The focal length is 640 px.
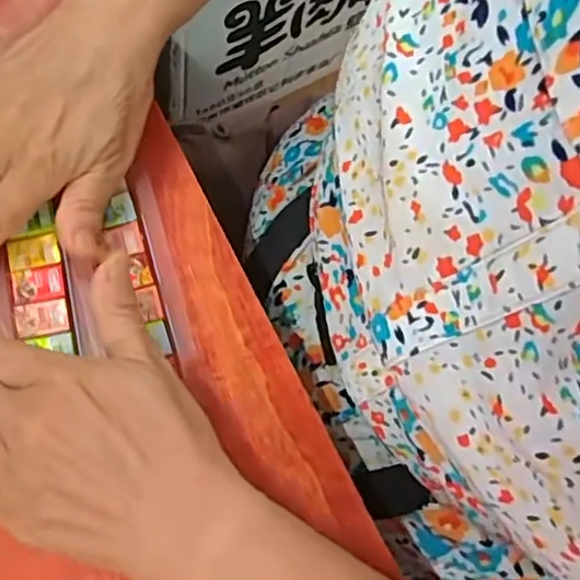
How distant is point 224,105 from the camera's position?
677 mm

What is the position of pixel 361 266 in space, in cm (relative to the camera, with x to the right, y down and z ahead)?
(2.6, -1.0, 27.4)

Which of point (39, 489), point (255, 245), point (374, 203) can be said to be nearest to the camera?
point (39, 489)

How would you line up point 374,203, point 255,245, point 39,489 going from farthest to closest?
point 255,245 > point 374,203 > point 39,489

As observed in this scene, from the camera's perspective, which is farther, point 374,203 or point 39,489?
point 374,203

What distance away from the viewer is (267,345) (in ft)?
1.027

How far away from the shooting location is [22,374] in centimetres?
24.9

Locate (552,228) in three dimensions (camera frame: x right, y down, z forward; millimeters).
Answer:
(76, -19, 218)

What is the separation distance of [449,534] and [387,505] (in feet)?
0.109

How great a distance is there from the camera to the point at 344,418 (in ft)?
1.152

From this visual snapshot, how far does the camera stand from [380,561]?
11.17 inches

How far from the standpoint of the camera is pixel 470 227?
24.2 cm

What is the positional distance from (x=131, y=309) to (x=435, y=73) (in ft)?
0.481

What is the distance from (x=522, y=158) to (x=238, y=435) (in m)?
0.164

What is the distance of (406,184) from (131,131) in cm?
12.4

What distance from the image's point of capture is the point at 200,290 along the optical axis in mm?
312

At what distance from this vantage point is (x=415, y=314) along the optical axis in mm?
254

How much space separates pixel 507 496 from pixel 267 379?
11.0cm

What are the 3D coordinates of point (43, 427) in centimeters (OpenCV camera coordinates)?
(-9.6, 5.3, 23.5)

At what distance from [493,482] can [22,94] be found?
246 millimetres

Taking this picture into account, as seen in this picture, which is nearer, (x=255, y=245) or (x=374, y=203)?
(x=374, y=203)

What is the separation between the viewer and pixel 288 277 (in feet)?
1.225
